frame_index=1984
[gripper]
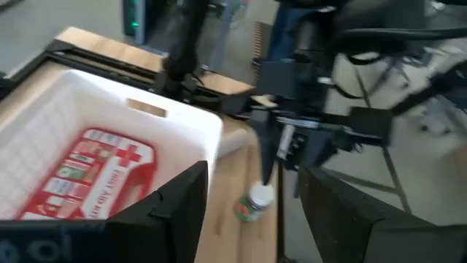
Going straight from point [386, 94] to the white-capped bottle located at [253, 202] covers 3.17 m.
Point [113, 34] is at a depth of 2.14 m.
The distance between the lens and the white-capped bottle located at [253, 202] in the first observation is 0.50 m.
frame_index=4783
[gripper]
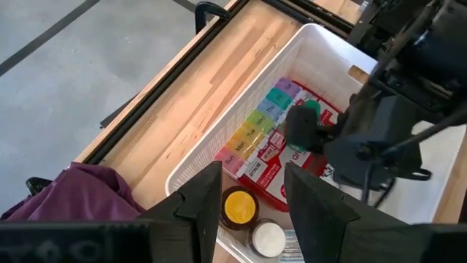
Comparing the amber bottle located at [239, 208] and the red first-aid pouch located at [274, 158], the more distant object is the red first-aid pouch.
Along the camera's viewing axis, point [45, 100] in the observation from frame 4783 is 1.36 m out.
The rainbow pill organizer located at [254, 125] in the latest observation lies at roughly 0.44 m from the camera.
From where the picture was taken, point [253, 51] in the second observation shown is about 0.64 m away.
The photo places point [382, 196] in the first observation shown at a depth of 1.93 m.
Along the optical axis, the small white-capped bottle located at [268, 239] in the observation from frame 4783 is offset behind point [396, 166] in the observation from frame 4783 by 0.15 m.
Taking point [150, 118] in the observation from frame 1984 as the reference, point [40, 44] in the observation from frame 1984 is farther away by 1.36 m.
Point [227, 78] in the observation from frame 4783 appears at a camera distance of 0.60 m.
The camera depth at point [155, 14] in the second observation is 1.68 m.
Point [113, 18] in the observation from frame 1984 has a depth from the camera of 2.29 m.
